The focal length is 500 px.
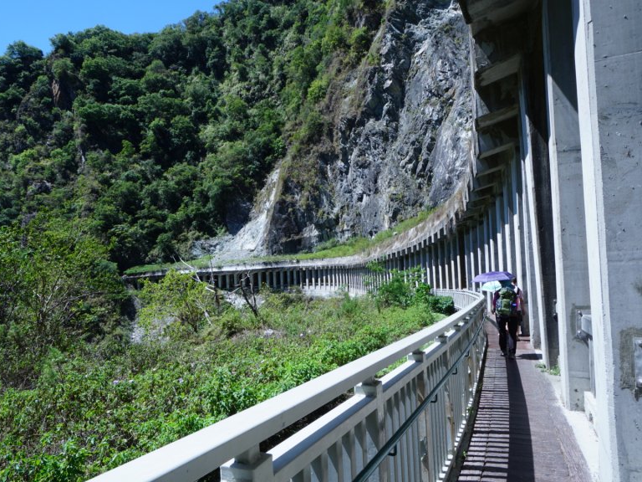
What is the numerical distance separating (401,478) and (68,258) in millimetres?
18648

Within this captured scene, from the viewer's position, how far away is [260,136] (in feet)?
241

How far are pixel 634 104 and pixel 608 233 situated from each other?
0.79 m

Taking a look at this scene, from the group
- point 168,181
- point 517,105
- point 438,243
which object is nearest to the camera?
point 517,105

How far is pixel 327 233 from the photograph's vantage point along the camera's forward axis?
177 ft

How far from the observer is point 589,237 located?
146 inches

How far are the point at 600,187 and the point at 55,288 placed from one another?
1808 centimetres

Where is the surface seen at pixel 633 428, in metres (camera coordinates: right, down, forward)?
(1.89, 1.13, 3.10)

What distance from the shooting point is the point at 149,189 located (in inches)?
2989

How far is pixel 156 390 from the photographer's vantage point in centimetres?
865

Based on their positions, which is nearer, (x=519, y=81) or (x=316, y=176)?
(x=519, y=81)

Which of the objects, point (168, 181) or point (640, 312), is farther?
point (168, 181)

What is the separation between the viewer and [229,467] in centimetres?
123

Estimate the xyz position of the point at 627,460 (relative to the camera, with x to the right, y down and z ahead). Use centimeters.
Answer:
(187, 134, 312)

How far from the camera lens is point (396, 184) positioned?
42.8 meters

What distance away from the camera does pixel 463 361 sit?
5333mm

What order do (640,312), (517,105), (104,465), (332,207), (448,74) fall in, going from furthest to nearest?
(332,207) > (448,74) > (517,105) > (104,465) > (640,312)

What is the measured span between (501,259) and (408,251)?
11249mm

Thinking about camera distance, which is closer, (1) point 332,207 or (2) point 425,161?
(2) point 425,161

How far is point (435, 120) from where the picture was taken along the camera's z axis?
3848 centimetres

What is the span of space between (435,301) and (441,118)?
23539 mm

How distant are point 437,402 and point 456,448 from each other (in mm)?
893

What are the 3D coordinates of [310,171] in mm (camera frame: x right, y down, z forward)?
(-1188, -7809, 56206)
